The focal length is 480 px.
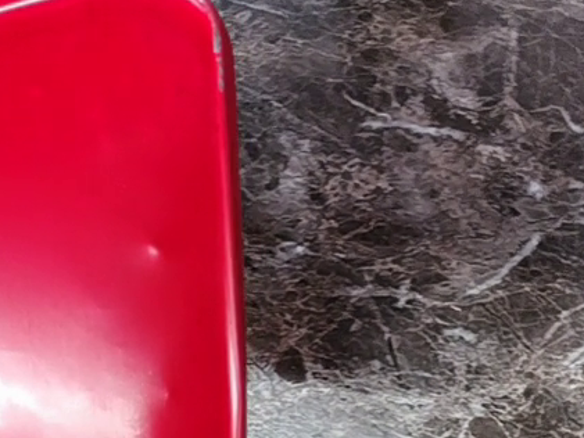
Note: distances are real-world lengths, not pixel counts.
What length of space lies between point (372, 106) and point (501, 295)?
0.342 ft

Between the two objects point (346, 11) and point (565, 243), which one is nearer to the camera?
point (565, 243)

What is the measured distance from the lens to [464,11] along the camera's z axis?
0.21 m

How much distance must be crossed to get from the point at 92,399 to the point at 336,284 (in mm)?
131

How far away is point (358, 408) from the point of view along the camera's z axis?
20.8 cm

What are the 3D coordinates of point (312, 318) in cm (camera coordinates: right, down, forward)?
(1.0, 4.6, 21.9)

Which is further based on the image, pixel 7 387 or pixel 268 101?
pixel 268 101

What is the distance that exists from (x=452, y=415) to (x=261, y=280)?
0.11m

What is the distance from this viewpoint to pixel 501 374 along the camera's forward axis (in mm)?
190

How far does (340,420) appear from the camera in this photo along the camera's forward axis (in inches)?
8.26

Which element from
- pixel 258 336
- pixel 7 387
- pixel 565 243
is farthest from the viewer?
pixel 258 336

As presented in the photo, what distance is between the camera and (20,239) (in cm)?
11.1

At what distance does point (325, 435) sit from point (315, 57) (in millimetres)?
185

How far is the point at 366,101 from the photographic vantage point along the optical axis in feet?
0.72

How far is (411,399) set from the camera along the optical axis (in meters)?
0.20

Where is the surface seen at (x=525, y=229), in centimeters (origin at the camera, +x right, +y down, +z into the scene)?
(10.3, 0.3, 19.4)

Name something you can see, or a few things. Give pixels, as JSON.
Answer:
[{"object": "red lid", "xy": [17, 277]}]

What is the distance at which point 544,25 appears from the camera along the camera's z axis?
7.74 inches
